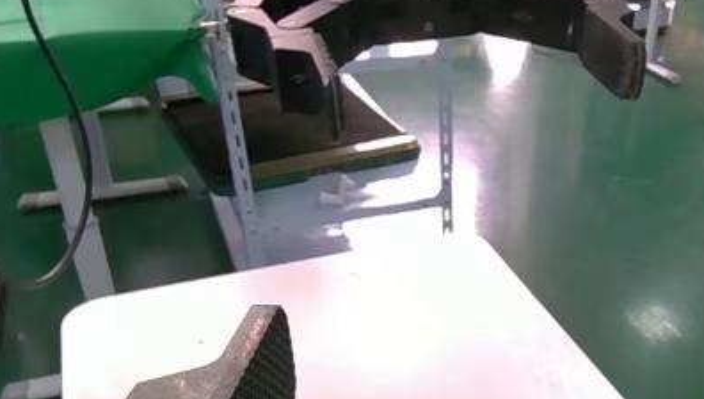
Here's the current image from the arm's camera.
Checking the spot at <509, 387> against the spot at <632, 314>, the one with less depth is the spot at <509, 387>.
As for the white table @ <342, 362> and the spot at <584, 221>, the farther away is the spot at <584, 221>.
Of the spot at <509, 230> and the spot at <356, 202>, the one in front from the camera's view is the spot at <356, 202>.
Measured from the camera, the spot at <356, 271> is 1.11 meters away.
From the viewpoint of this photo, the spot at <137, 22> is 1.47 meters away.
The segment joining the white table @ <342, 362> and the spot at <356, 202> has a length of 0.92 meters.
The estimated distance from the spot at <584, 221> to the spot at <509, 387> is 1.81 meters.
